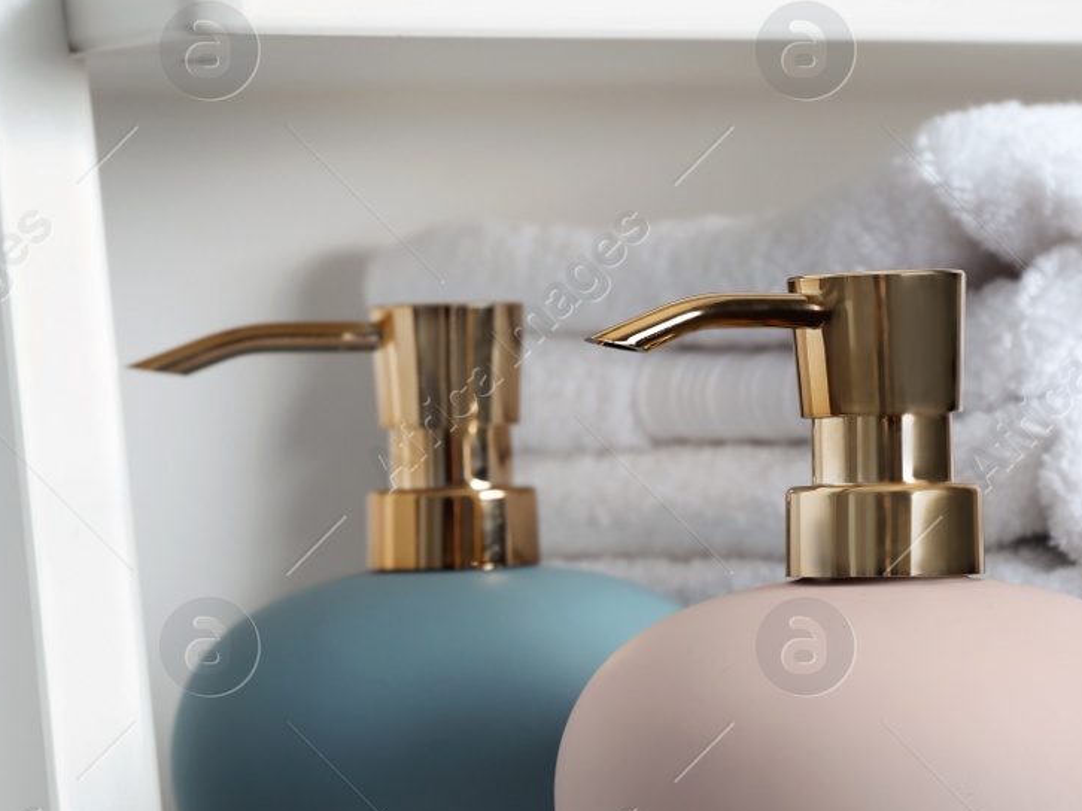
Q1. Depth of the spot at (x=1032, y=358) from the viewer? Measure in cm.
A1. 69.4 centimetres.

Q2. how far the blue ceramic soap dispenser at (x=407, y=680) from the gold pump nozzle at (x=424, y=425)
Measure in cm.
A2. 5.4 centimetres.

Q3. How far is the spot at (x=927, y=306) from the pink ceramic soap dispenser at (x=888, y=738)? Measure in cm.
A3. 8.0 centimetres.

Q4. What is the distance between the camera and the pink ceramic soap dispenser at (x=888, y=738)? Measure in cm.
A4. 59.0 centimetres.

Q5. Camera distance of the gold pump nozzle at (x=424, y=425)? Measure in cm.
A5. 69.5 centimetres.

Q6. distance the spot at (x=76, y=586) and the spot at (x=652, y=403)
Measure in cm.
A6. 17.1 centimetres.

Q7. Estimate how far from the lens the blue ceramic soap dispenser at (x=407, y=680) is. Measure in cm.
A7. 67.4 centimetres.

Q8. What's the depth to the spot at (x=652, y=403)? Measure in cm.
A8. 77.0 centimetres.

